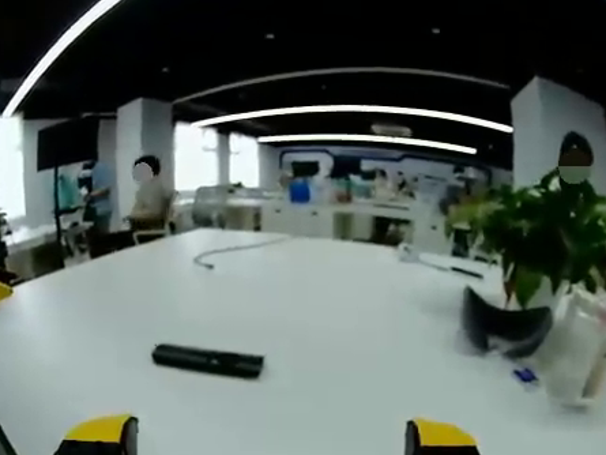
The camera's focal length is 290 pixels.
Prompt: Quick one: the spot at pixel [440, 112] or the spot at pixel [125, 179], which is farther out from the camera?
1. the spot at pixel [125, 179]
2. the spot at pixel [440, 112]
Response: 2

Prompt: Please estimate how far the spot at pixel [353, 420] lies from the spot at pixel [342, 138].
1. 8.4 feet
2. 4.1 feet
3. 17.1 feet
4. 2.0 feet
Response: 3

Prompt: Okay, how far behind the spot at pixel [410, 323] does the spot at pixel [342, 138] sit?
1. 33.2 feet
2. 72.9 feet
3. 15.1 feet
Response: 3

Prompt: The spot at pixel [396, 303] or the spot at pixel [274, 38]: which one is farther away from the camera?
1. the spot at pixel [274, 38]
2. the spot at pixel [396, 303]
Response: 1

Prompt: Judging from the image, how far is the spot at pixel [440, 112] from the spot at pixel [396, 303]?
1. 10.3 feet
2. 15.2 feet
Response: 2

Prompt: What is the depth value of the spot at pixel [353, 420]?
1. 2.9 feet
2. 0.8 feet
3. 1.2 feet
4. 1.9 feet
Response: 2

